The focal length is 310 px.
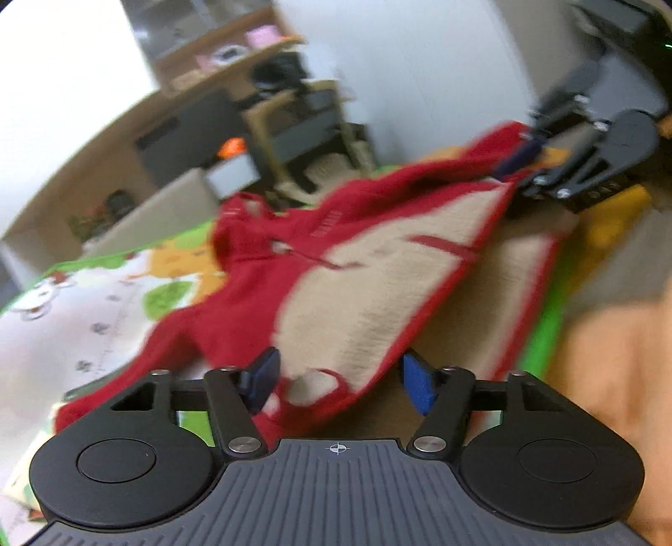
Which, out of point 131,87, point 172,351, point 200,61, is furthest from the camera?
point 200,61

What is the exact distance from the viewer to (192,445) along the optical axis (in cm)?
5.7

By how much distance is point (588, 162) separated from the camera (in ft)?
0.426

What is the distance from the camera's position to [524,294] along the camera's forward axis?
15.3 cm

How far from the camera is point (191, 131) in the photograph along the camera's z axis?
5.373 feet

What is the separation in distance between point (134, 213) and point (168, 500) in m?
1.669

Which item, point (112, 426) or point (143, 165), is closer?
point (112, 426)

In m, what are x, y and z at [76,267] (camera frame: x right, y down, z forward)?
(-0.705, -0.035, 0.632)

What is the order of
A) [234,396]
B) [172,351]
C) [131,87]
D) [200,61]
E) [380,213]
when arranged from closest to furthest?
[234,396] < [172,351] < [380,213] < [131,87] < [200,61]

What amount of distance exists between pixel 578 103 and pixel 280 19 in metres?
2.241

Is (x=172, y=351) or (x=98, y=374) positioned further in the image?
(x=98, y=374)

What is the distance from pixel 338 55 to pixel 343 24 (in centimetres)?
25.2

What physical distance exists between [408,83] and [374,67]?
0.244 m

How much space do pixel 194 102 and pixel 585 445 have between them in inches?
85.72

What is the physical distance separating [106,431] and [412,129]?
150.0cm

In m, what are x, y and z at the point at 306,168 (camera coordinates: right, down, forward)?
(-0.135, -0.476, 1.278)

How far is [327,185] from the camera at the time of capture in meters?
1.301

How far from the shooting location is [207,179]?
1.437 metres

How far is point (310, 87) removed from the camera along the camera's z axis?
1.081 meters

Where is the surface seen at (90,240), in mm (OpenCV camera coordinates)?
(-1483, -242, 1452)

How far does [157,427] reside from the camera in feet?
0.198

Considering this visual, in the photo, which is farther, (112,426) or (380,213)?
(380,213)

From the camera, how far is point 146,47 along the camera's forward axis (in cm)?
134.9
